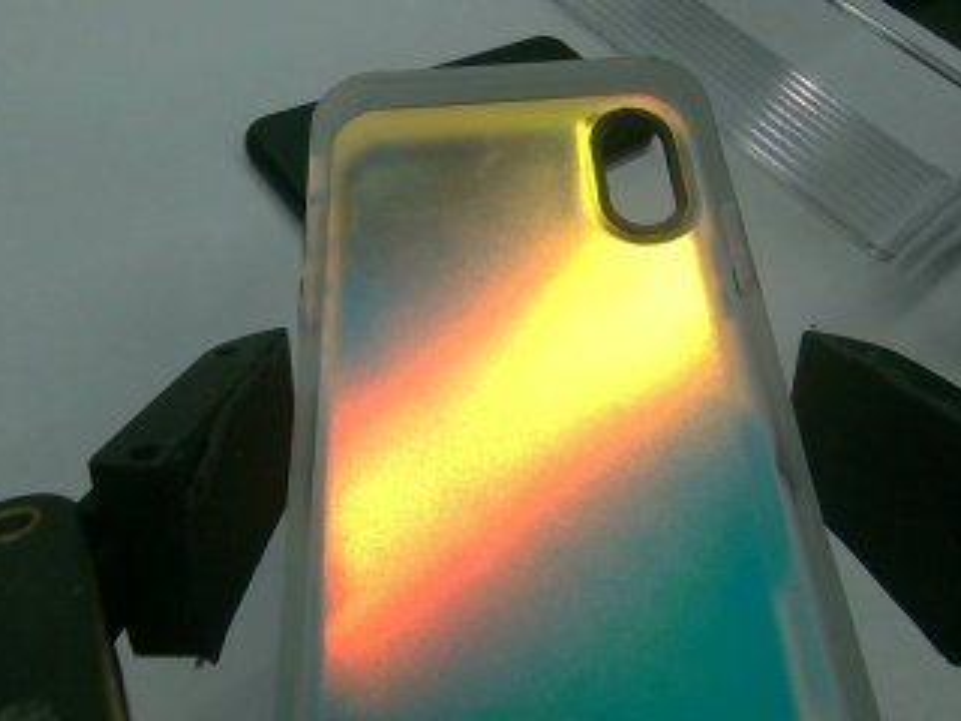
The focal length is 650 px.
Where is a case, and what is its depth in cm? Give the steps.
Pixel: (545, 422)
Endpoints: (298, 390), (785, 390)
Size in the image = 785 − 298 = 487 px
Real size ≈ 6.5 cm
Depth = focal length × real size ÷ size in the image = 650 × 6.5 ÷ 487 = 8.7 cm
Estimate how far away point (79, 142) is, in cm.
22.6
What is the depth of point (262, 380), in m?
0.082
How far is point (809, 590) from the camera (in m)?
0.077
